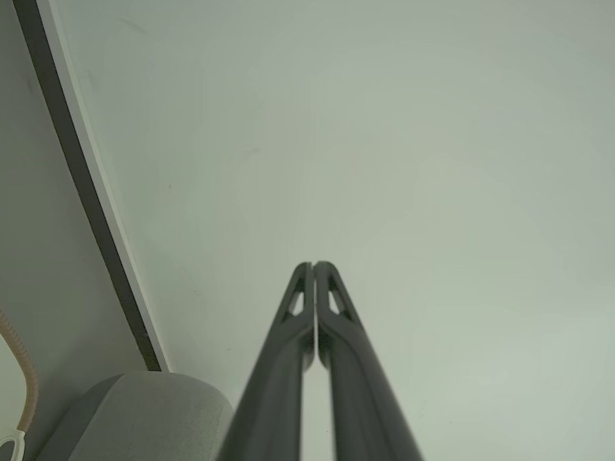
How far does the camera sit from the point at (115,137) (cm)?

62.5 cm

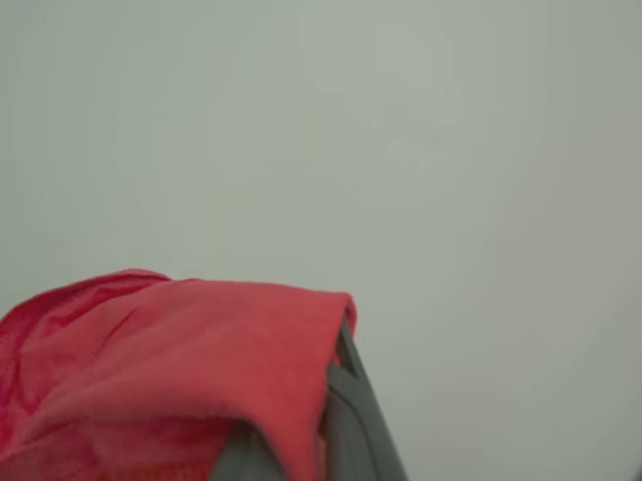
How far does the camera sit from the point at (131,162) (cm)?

43.0 cm

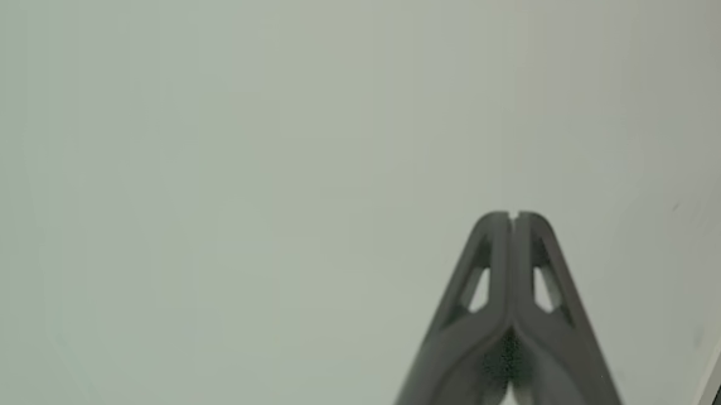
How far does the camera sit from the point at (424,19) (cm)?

61.6 cm

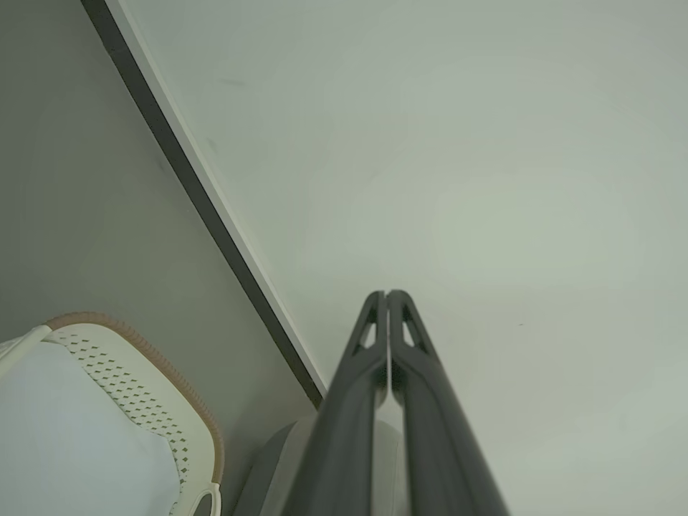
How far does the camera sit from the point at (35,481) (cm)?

36.1 cm

